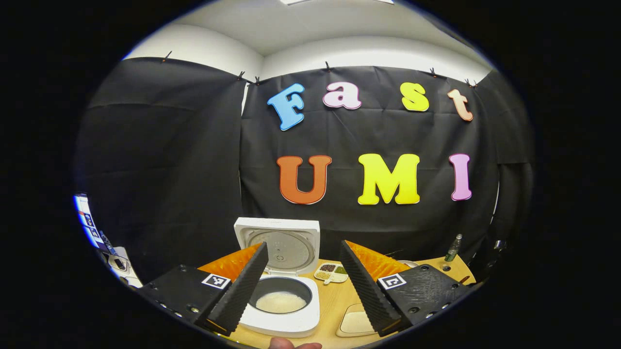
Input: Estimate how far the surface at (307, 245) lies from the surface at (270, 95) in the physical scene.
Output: 98.7 cm
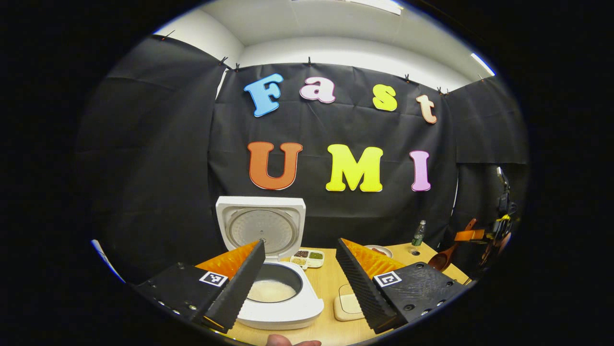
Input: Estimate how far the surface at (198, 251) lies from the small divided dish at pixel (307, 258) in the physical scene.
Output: 64.9 cm
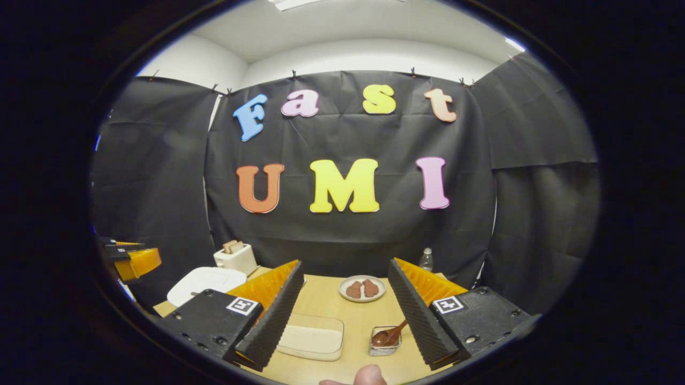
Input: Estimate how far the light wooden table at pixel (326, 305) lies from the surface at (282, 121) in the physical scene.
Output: 109.7 cm
